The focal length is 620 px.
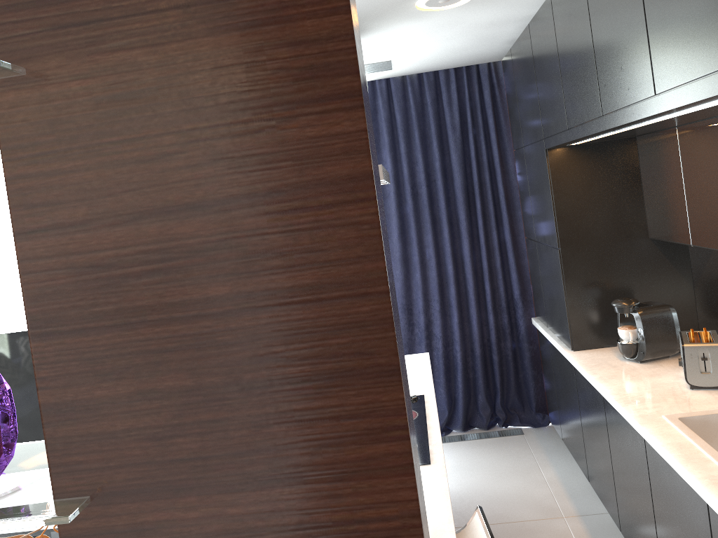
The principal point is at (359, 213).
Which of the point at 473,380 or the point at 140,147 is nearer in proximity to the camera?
the point at 140,147

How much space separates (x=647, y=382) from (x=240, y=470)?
2.72m

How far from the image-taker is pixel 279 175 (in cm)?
45

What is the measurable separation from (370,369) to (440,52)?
3.53 meters

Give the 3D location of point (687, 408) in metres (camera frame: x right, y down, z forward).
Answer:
(1.27, 0.75, 2.40)

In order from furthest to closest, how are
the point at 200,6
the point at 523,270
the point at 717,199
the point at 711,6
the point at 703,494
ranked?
1. the point at 523,270
2. the point at 717,199
3. the point at 703,494
4. the point at 711,6
5. the point at 200,6

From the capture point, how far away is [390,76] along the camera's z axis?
427 cm

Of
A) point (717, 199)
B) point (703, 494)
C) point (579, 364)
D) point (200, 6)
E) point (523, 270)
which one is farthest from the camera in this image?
point (523, 270)

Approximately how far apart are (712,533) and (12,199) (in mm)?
2161

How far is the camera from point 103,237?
18.1 inches

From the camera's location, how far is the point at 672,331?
2.99 meters

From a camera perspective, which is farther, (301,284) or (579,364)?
(579,364)

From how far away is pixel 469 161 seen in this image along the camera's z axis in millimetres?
4392

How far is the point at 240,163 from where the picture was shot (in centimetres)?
45

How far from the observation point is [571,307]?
3.35 m

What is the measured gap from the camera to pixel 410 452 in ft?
1.47

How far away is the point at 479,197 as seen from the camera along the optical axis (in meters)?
4.31

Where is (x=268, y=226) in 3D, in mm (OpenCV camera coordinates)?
(-66, 9, 449)

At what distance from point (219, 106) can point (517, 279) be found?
4.09 metres

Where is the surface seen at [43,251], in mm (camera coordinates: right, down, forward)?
(-236, 29, 463)

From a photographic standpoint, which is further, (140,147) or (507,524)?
(507,524)

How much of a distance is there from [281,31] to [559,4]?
2.56m

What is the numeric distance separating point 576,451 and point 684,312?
102cm
